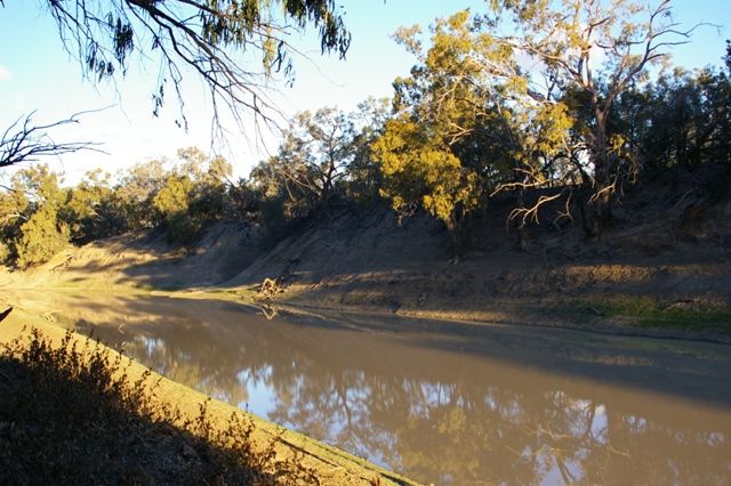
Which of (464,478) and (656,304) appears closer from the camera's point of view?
(464,478)

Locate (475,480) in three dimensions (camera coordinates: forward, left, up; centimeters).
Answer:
(735, -127, -275)

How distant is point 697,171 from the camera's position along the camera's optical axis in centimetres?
2738

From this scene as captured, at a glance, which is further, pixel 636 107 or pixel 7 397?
pixel 636 107

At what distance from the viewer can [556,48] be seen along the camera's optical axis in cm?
2498

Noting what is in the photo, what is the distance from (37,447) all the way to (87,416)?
88 cm

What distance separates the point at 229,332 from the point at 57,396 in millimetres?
17996

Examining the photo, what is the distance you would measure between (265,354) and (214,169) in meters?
11.7

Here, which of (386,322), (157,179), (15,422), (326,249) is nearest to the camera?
(15,422)

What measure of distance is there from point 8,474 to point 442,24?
982 inches

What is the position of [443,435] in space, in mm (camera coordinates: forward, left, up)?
(9352, -1150, -2829)

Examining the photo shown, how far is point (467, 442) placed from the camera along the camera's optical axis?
29.4 feet

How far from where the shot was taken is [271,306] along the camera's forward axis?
33.3 meters

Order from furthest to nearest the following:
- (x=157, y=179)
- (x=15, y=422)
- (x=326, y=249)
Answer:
(x=157, y=179), (x=326, y=249), (x=15, y=422)

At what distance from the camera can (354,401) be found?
39.3 feet

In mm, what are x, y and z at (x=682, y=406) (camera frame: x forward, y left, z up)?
(10656, -5309, -2745)

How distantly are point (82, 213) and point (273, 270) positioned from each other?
36515 millimetres

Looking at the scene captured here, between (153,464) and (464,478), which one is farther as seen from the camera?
(464,478)

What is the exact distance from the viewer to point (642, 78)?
91.0 feet

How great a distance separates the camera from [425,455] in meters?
8.34

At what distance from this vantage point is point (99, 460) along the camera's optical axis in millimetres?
4164

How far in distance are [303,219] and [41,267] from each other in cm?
3041

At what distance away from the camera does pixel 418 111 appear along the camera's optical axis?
2888 centimetres
